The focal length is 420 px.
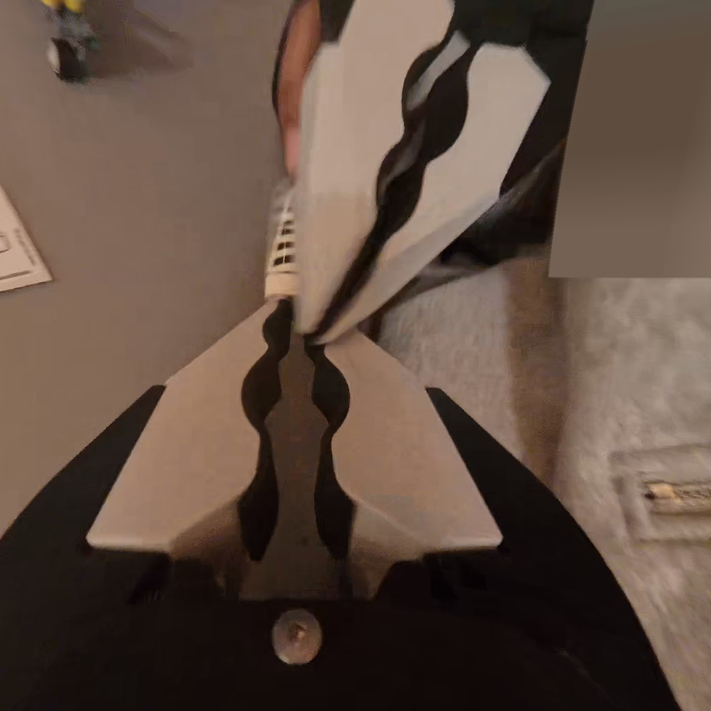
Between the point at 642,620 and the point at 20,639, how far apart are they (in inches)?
5.87

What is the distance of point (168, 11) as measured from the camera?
22.6cm

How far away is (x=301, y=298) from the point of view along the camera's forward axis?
100mm

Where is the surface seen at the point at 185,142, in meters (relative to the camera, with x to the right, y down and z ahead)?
(-0.084, -0.104, 0.195)

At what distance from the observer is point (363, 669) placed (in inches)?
1.91

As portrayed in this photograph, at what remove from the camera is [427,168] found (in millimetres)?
107

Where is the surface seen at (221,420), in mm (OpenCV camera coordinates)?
(-28, 13, 83)

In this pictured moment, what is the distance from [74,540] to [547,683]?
64 mm

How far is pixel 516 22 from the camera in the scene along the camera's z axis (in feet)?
0.418

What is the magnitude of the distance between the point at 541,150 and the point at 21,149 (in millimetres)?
186

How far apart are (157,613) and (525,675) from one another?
0.141 ft

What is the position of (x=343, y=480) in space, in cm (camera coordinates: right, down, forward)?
(-0.3, 2.2, 7.5)

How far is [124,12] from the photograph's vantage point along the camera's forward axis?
20.8 cm

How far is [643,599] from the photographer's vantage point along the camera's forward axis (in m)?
0.132

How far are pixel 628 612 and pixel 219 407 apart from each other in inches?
2.86

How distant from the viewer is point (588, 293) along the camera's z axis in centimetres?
17.6

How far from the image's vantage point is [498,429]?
0.181m

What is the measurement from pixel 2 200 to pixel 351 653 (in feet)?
0.588
